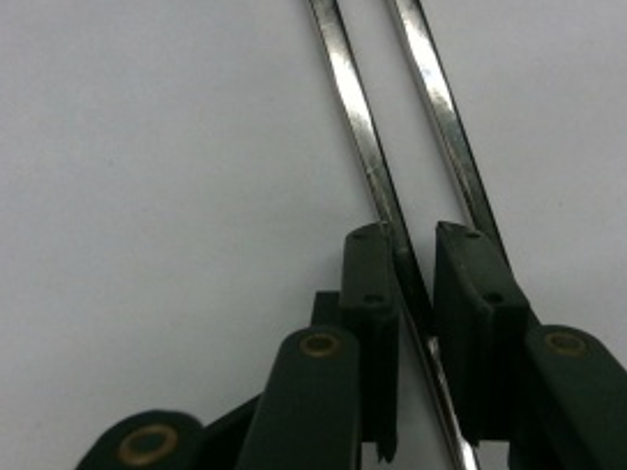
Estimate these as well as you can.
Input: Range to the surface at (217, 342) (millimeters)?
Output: 114 mm
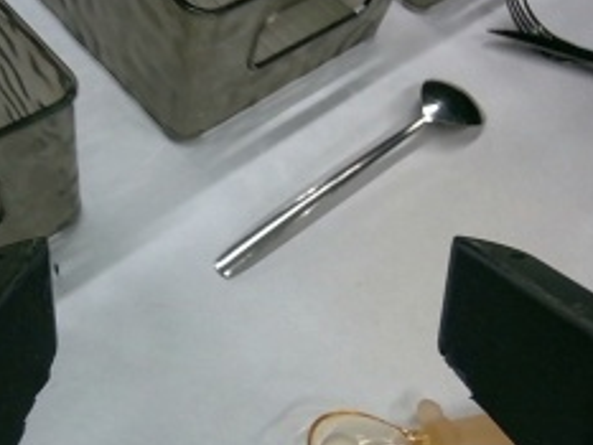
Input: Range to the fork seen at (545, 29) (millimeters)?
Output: 371 mm
